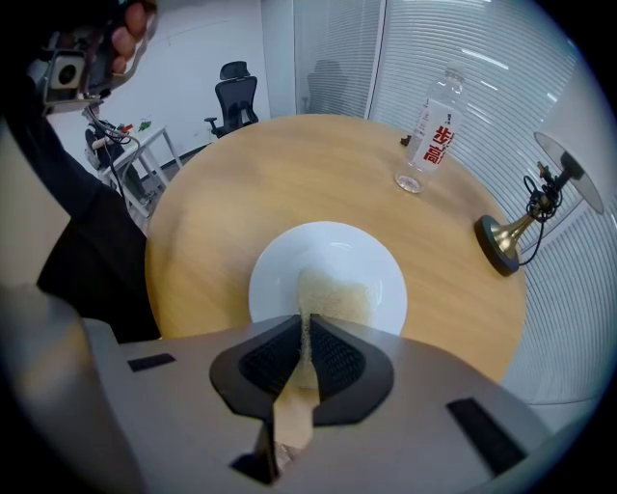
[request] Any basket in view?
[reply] no
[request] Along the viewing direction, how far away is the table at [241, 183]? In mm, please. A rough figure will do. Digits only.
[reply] 241
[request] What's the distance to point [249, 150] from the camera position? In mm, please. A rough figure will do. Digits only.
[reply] 322
